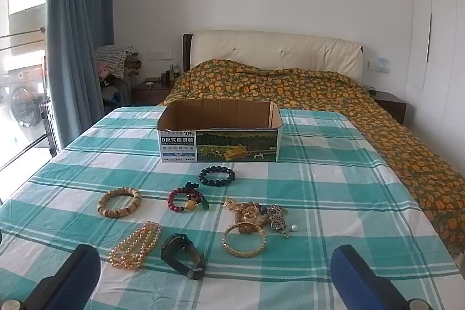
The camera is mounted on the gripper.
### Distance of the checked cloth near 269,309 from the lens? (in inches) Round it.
13 inches

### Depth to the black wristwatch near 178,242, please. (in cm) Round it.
40 centimetres

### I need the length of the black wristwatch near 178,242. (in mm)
72 millimetres

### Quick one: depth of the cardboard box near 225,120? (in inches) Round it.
32 inches

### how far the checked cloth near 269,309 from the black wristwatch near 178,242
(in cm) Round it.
16 centimetres

